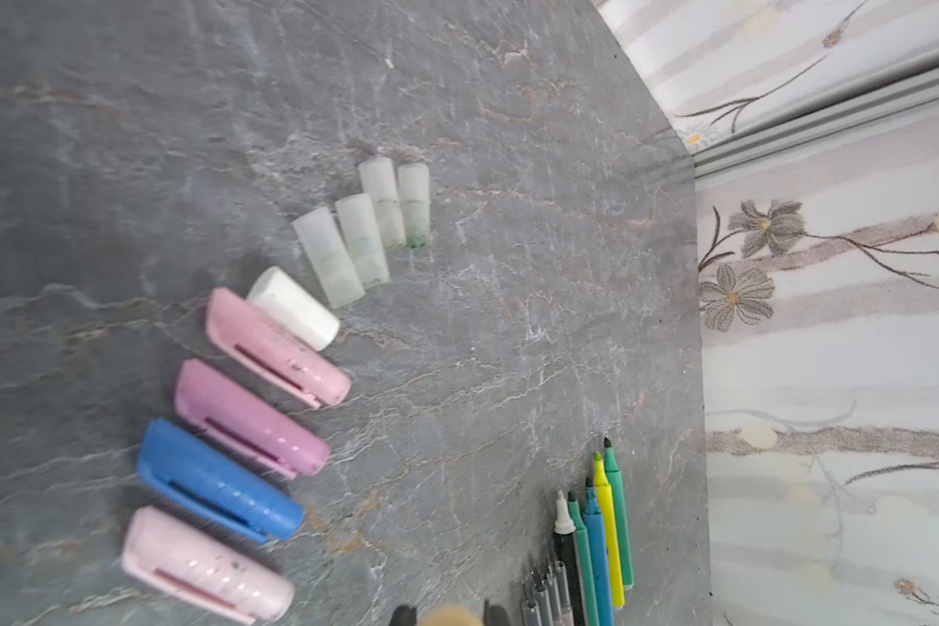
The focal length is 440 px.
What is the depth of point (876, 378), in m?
0.587
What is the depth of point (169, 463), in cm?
13.3
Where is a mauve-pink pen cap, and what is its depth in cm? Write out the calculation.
Location: (215, 405)
Edge pixels: (177, 381), (318, 471)
Size in pixels = sqrt((318 - 177)^2 + (471 - 381)^2) = 167 px
True size: about 5.6 cm
Distance from the camera = focal length * true size / size in pixels = 440 * 5.6 / 167 = 14.8 cm
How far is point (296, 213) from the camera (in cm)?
17.9
